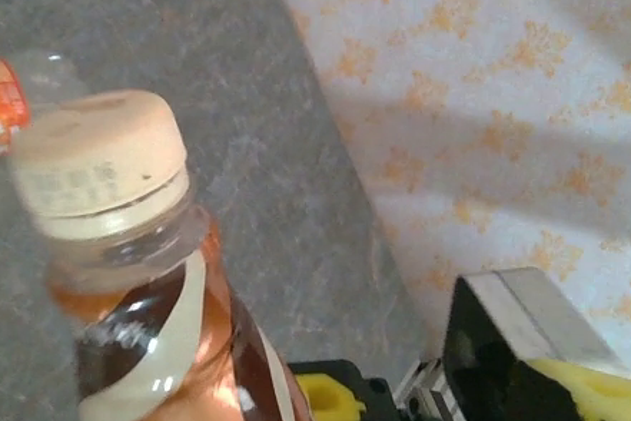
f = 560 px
If the photo were rotated a quarter turn counterclockwise, would the small cream cap @ (90, 159) end up nearer the top or bottom?
=> Bottom.
The small cream cap @ (90, 159) would vanish from the frame earliest under a pan in which direction, right or left?
=> Right.
If a loop walks image rows from top to bottom, which of the small cream cap @ (90, 159) or the brown bottle @ (168, 380) does it hit last?
=> The brown bottle.
